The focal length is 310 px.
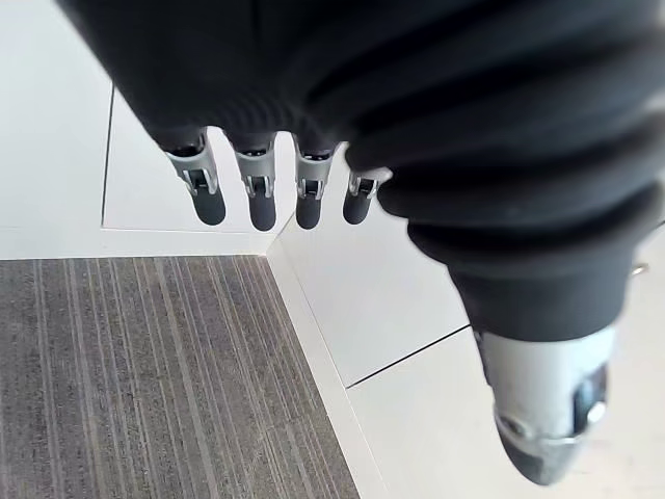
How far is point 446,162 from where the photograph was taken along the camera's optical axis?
60 millimetres

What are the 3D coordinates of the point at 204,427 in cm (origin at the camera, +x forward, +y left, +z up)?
(58.6, 25.4, -31.4)

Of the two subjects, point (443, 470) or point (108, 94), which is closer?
point (108, 94)

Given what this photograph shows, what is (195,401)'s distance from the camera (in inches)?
23.70

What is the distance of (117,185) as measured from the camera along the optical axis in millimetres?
503

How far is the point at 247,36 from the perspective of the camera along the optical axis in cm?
5.6

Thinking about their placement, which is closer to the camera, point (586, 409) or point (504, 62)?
point (504, 62)

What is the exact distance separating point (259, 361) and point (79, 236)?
42.5cm

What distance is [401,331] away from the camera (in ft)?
1.887

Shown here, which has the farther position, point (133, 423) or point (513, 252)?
point (133, 423)

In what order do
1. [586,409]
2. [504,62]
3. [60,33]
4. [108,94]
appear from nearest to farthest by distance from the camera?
[504,62]
[586,409]
[60,33]
[108,94]

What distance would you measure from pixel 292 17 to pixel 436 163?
0.035 m

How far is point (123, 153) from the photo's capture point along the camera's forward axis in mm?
453

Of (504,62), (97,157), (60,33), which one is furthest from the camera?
(97,157)

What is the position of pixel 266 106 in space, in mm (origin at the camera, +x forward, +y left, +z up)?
(71, 17, 34)

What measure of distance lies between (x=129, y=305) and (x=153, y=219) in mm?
180

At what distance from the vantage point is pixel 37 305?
54.7cm

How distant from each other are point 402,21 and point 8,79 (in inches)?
18.73

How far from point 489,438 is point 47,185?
744 mm

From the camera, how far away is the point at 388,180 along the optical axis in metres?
0.073

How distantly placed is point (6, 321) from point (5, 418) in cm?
15.5

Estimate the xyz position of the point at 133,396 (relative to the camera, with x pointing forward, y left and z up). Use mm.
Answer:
(553, 364, -242)

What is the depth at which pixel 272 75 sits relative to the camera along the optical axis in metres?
0.062
